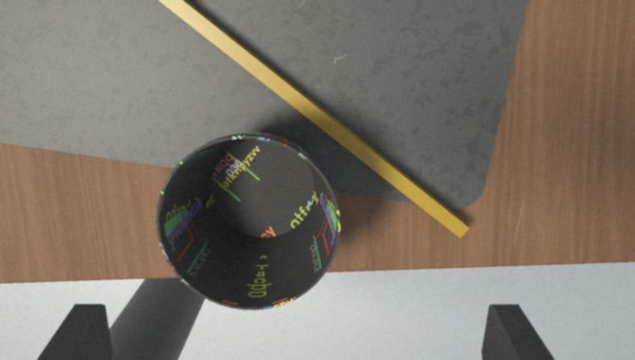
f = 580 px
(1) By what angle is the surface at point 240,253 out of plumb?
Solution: 14 degrees.
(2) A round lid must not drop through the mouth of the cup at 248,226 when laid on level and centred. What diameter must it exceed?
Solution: 8.7cm.
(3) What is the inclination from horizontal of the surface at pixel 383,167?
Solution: 1 degree.
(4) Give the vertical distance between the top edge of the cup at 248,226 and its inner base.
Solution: 6.6cm.
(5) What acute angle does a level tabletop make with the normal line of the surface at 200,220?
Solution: 14 degrees.
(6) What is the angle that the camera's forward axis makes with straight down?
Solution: 15 degrees.
